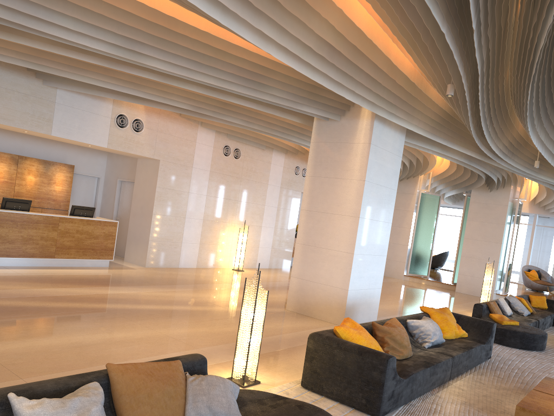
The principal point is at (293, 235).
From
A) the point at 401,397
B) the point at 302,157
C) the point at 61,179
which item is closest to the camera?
the point at 401,397

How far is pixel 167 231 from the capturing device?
11.9 metres

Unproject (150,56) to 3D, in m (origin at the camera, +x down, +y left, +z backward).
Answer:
(-2.49, 1.99, -6.65)

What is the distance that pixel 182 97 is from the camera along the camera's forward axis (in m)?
9.18

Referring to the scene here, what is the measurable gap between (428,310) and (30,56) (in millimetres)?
7481

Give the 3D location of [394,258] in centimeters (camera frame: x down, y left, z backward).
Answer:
(85, -384, -1832)

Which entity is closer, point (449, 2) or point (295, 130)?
point (449, 2)

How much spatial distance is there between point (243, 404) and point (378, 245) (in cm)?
574

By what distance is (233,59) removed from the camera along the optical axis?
6854 mm

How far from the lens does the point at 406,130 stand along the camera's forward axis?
9.02 metres

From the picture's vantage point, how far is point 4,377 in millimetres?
4095

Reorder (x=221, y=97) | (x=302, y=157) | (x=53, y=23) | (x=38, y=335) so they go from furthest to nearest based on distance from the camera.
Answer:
(x=302, y=157), (x=221, y=97), (x=53, y=23), (x=38, y=335)

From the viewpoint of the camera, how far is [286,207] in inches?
612

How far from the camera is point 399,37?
5580 mm

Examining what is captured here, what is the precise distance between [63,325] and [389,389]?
3.96m

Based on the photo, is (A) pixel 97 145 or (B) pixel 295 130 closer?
(A) pixel 97 145

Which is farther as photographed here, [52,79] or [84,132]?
[84,132]

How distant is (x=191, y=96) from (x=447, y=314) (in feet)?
19.8

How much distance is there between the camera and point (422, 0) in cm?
412

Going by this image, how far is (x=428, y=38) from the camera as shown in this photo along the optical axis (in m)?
4.95

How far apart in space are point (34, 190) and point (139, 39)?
6.84 metres

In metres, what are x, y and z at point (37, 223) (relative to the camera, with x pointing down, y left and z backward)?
(-0.23, 5.02, -9.41)

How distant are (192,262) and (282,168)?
4.36 m
